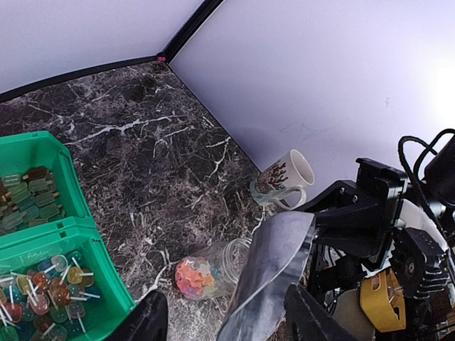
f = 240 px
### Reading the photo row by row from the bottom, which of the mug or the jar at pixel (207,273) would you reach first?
The jar.

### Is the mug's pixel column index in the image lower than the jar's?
No.

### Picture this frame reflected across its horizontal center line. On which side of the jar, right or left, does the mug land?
Right.

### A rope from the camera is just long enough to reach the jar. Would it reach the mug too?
No.

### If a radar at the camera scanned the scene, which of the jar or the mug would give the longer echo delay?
The mug.

